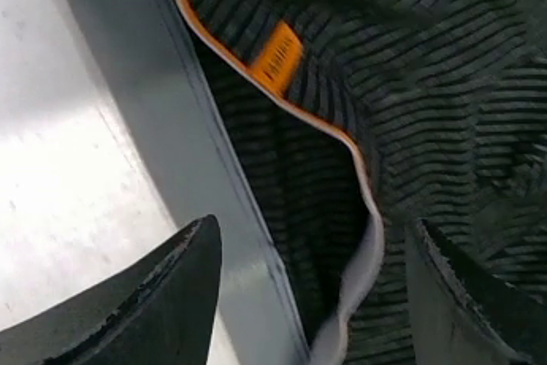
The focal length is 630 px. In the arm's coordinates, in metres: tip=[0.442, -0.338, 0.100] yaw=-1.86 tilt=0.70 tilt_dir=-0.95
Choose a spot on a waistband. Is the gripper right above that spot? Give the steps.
Waistband: pixel (189, 143)
Where the gripper would land: (215, 132)
Offset right in the image ≈ -0.010 m
Offset up in the image ≈ -0.003 m
Image right, in the arm's axes = (cos(yaw), sin(yaw)) = (cos(-1.86), sin(-1.86)) = (-0.285, -0.958)
Image up, in the arm's axes = (-sin(yaw), cos(yaw)) = (0.958, -0.285)
Move = offset right · image right + offset up · image up = -0.010 · (-0.285, -0.958) + (-0.003) · (0.958, -0.285) = (0.000, 0.010) m
Goal = tip + move = (0.442, -0.338) + (0.000, 0.010) = (0.442, -0.328) m
Length of the move = √(0.000² + 0.010²) = 0.010 m
Lined up (within 0.02 m)? 0.010 < 0.02, so yes
